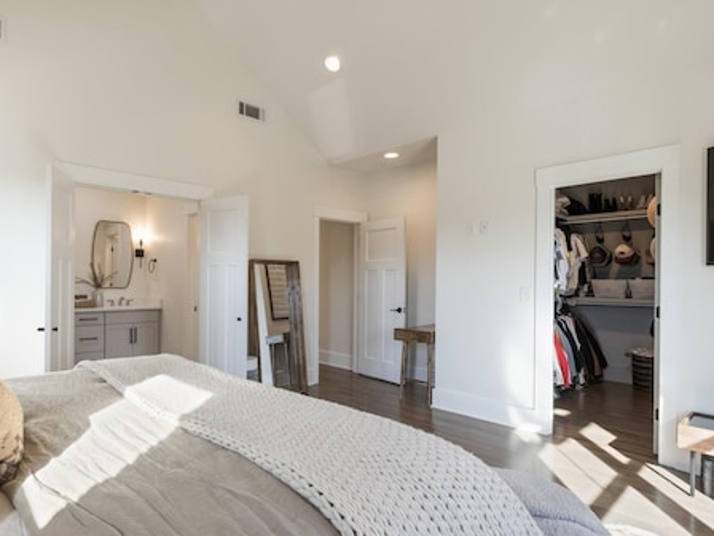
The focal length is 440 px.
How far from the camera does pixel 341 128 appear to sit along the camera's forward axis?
4965 mm

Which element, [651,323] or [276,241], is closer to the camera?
[276,241]

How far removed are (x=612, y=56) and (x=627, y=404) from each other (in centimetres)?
332

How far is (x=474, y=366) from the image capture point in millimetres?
4246

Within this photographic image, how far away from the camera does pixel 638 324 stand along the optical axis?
5.87 m

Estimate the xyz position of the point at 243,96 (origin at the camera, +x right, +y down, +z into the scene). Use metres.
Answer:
(-1.24, -1.82, 4.66)

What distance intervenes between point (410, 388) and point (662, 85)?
3.53 meters

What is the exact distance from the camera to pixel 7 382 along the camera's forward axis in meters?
1.81

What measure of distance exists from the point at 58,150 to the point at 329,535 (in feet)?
11.8

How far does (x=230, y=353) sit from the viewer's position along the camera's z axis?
4.11 meters

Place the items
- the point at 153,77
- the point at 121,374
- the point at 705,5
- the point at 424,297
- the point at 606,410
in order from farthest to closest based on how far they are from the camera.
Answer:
the point at 424,297, the point at 606,410, the point at 153,77, the point at 705,5, the point at 121,374

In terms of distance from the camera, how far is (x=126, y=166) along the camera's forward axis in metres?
3.68

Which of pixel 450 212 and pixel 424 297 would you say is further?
pixel 424 297

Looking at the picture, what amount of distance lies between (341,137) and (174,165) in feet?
6.28

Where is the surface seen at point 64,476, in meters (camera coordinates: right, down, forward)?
(-0.71, 0.50, 0.98)

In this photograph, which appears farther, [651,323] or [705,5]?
[651,323]

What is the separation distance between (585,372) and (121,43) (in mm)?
6113

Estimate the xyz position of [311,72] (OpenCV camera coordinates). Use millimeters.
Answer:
(-483, -1953, 4480)

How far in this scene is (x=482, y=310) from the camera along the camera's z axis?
4.22 meters

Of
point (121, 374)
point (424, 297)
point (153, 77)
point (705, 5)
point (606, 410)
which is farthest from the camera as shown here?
point (424, 297)

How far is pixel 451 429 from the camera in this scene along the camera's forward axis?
382 cm

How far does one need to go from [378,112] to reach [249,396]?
144 inches

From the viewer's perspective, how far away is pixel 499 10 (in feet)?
11.2
